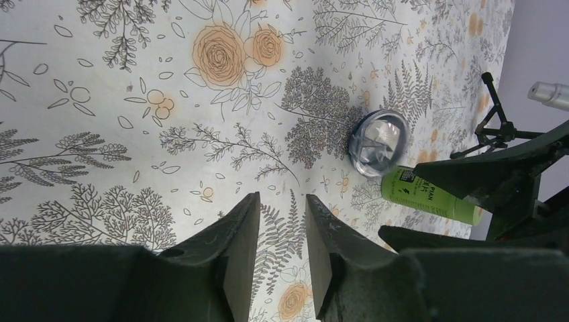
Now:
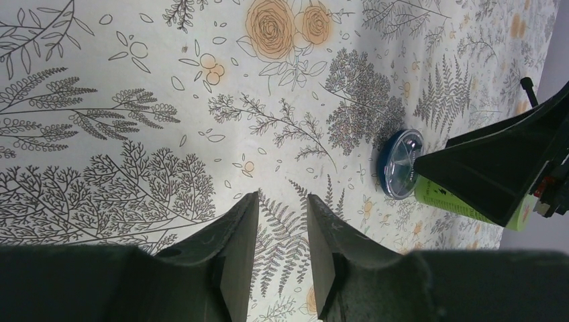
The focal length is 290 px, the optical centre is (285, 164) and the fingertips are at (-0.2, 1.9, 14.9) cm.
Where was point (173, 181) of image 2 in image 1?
[129, 216]
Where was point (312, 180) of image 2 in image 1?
[274, 197]
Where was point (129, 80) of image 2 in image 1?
[72, 126]
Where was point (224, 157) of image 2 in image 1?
[181, 186]
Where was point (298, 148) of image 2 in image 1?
[258, 168]
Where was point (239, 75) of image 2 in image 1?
[190, 106]
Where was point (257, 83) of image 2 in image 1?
[210, 111]
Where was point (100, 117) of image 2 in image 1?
[45, 165]
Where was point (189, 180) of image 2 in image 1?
[146, 213]
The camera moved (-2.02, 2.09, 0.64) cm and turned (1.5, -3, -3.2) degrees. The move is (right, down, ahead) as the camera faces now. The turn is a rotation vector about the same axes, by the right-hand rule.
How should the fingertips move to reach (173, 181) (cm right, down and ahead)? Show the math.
Match in image 1: (129, 216)
Lens distortion: small
With the camera's turn undone = (129, 216) rotated by (-1.5, 3, 3.2) degrees = (145, 214)
Shift in y = 214 − 181 = 33 px
Pixels from centre = 214 − 164 = 50 px
Depth = (focal length × move down − pixels from centre × move ahead) / shift = (290 × 2.09 − 50 × 0.64) / 33 = (606.1 − 32) / 33 = 574.1 / 33 = 17.4 cm
Right of the camera = (x − centre x) × depth / focal length = (173 − 285) × 17.4 / 290 = -6.7 cm
Down from the camera = (y − centre y) × depth / focal length = (181 − 164) × 17.4 / 290 = 1.0 cm
From the fingertips = (right, down, depth) − fingertips = (-6.7, 1.0, 17.4) − (-0.2, 1.9, 14.9) = (-6.5, -0.9, 2.5) cm
Would the fingertips close on that exact spot? no
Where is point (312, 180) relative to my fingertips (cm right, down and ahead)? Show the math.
Match in image 1: (274, 197)
Lens distortion: small
With the camera's turn undone = (274, 197) rotated by (-1.5, 3, 3.2) degrees = (287, 204)
Shift in x = 287 − 312 = -25 px
Pixels from centre = 287 − 285 = 2 px
Depth = (focal length × move right − pixels from centre × move ahead) / shift = (290 × (-2.02) − 2 × 0.64) / (-25) = (-585.8 − 1.28) / (-25) = -587.08 / (-25) = 23.5 cm
Right of the camera = (x − centre x) × depth / focal length = (312 − 285) × 23.5 / 290 = 2.2 cm
Down from the camera = (y − centre y) × depth / focal length = (180 − 164) × 23.5 / 290 = 1.3 cm
From the fingertips = (right, down, depth) − fingertips = (2.2, 1.3, 23.5) − (-0.2, 1.9, 14.9) = (2.4, -0.6, 8.6) cm
Would the fingertips close on that exact spot? no
